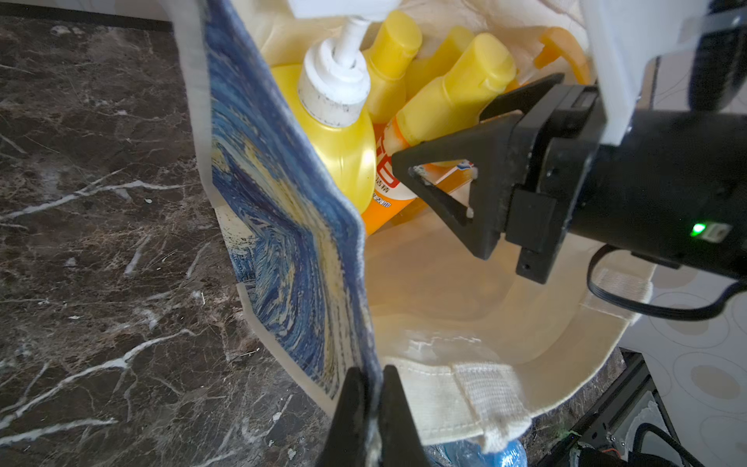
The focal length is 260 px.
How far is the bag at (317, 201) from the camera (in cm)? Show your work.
True size: about 22.7 cm
Edges: (186, 87), (554, 407)
Size in the image = sqrt((554 - 186)^2 + (407 - 87)^2) = 488 px
Distance from the camera = focal length * true size / size in the image = 260 * 22.7 / 488 = 12.1 cm
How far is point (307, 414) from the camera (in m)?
0.298
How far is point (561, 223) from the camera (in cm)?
10.3
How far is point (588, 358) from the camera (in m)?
0.174
